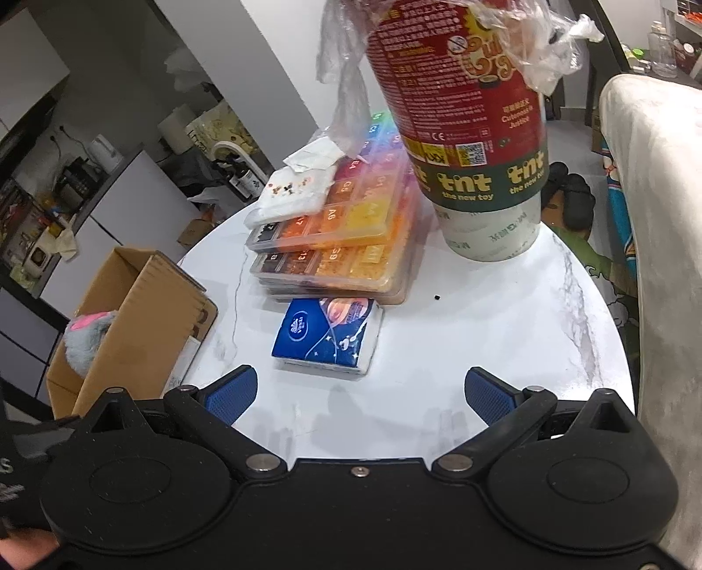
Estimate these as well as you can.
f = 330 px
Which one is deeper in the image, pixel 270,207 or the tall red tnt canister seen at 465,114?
Pixel 270,207.

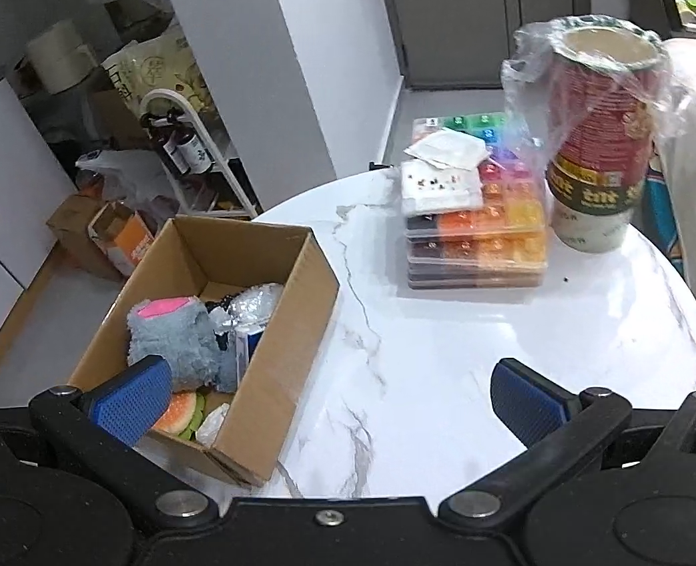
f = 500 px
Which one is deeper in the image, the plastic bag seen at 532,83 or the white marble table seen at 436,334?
The white marble table.

